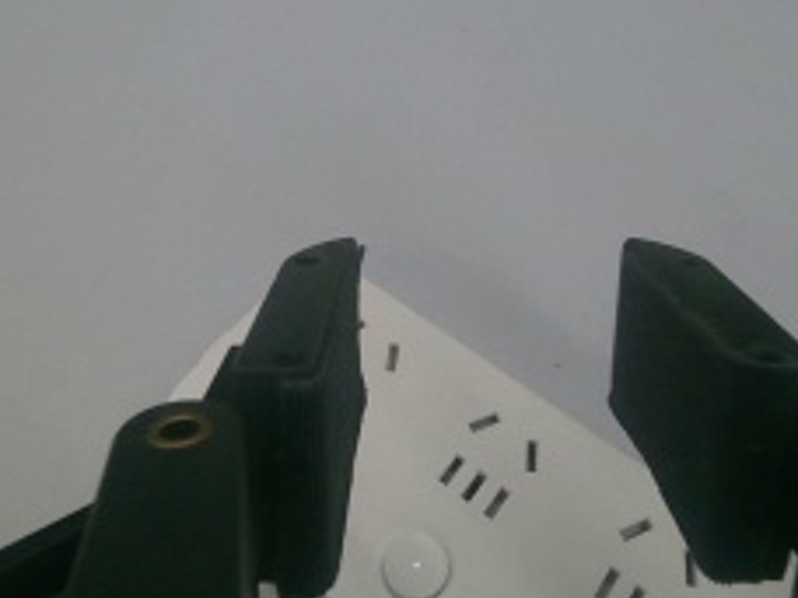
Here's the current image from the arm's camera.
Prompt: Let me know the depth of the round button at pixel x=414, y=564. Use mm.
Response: 165

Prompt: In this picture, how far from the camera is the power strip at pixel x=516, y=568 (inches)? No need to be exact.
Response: 7

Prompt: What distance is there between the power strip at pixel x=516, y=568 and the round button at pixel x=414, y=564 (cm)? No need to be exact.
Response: 2

